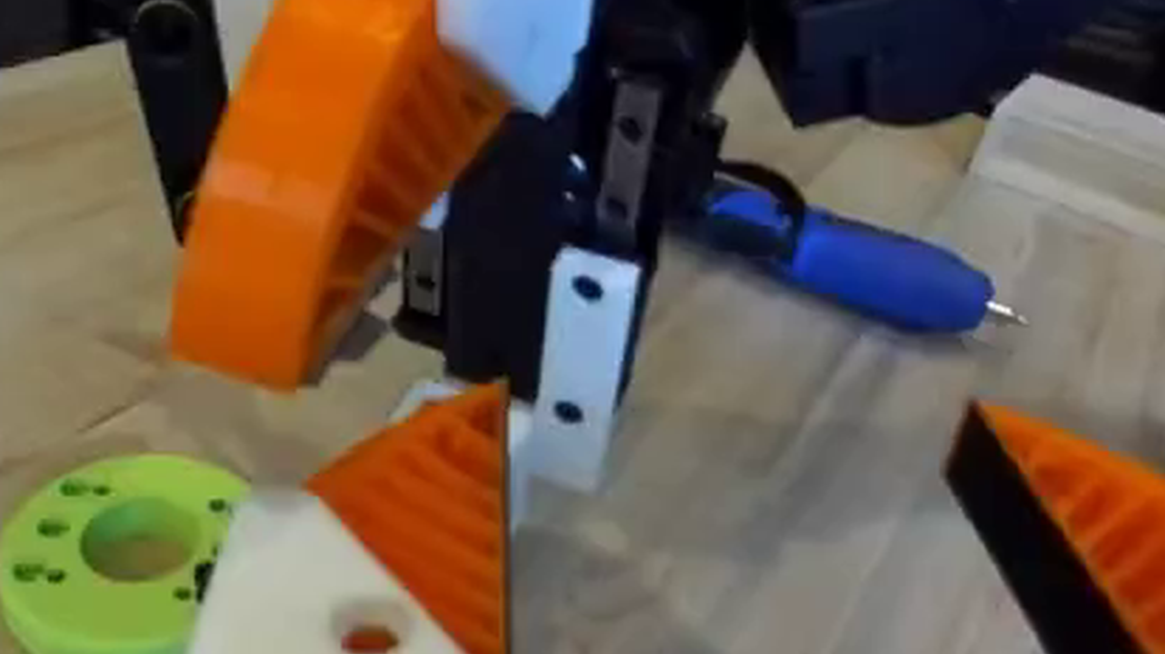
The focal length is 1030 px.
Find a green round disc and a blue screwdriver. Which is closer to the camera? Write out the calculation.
Green round disc: at (114, 537), depth ≈ 35.1 cm
Blue screwdriver: at (898, 277), depth ≈ 54.0 cm
Comparison: 35.1 < 54.0
Answer: green round disc
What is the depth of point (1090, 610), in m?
0.134
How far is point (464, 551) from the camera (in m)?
0.118
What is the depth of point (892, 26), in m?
0.246
